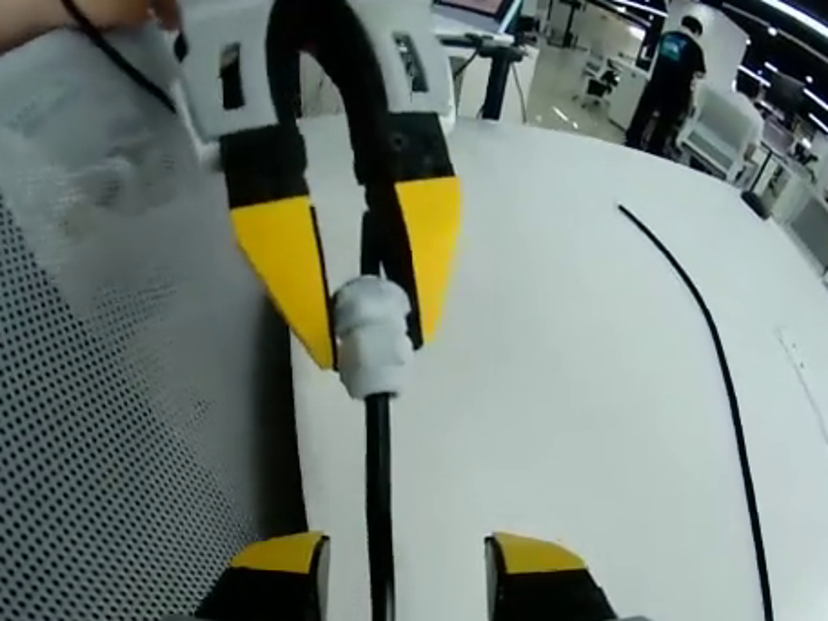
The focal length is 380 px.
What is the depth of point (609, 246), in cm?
34.6
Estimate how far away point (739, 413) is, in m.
0.25
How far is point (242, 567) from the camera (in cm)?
8.3
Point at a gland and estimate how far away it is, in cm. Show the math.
Location: (373, 340)
Endpoints: (337, 339), (407, 334)
Span in the image = sqrt((407 - 337)^2 + (339 - 334)^2) = 70 px
True span ≈ 2.0 cm
Distance from the camera = focal length * true span / span in the image = 380 * 2.0 / 70 = 10.9 cm
